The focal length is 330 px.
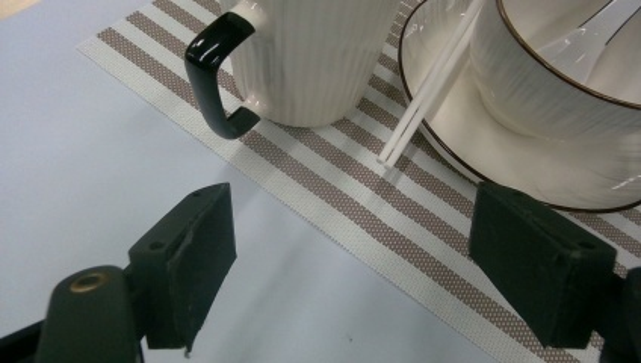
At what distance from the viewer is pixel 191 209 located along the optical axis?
0.078 meters

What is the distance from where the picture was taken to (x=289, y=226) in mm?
178

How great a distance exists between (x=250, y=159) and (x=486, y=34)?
5.77 inches

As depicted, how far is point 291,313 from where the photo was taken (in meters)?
0.159

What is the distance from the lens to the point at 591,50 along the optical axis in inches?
7.93

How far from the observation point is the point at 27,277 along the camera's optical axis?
0.151m

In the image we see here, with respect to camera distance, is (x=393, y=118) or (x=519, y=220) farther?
(x=393, y=118)

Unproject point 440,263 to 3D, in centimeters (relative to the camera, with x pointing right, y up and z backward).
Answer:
(6.6, -4.5, -17.9)

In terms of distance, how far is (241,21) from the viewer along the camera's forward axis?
12.4 cm

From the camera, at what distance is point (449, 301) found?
0.562ft

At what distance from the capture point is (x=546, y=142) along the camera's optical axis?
0.215 meters

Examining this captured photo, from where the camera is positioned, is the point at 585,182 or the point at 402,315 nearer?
the point at 402,315

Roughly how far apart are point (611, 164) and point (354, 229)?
0.569ft

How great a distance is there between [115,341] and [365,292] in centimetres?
13.5

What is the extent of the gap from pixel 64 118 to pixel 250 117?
0.112m

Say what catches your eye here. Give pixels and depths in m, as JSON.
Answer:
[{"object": "mug", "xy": [310, 61], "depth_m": 0.150}]

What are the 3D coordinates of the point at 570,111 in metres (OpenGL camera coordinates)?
(0.119, 0.034, -0.155)

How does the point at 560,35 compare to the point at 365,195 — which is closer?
the point at 365,195
